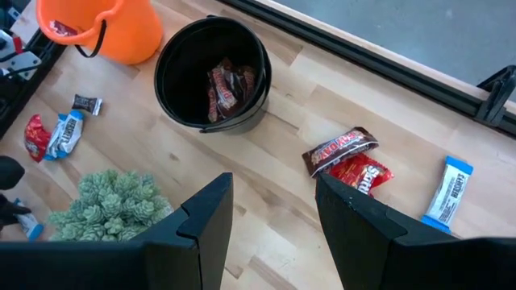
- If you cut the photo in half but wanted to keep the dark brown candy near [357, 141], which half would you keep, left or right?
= right
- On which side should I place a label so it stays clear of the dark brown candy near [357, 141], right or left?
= left
